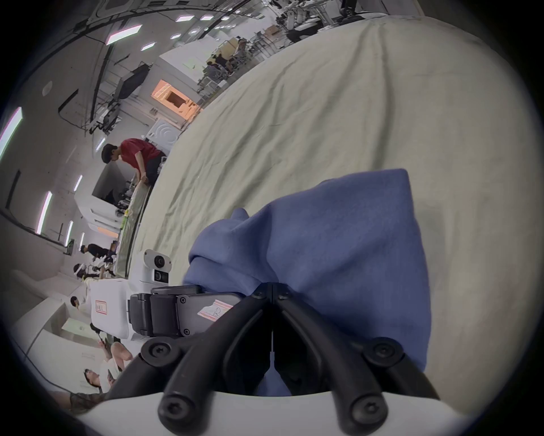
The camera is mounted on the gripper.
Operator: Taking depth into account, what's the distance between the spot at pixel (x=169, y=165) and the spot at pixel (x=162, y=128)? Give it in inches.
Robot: 91.0 inches
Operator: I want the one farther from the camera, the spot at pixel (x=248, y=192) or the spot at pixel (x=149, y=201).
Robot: The spot at pixel (x=149, y=201)
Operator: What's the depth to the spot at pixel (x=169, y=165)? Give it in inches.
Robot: 28.6 inches
